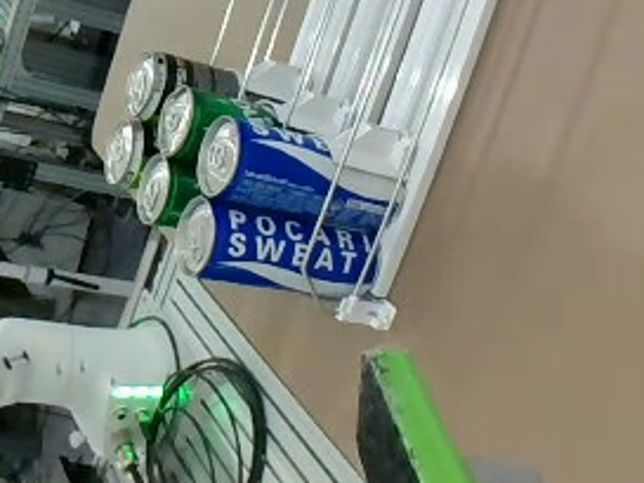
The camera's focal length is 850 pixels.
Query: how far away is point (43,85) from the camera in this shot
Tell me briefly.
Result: 261.9 centimeters or so.
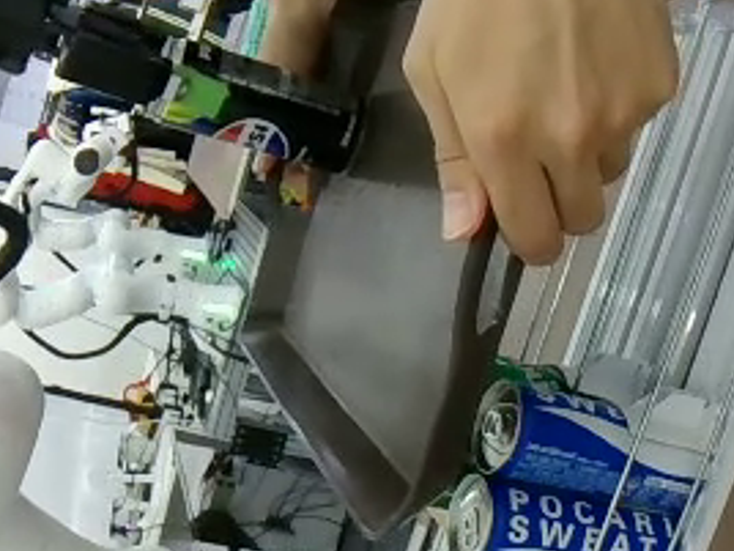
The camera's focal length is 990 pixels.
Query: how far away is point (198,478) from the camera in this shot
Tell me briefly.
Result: 293.4 centimeters or so.
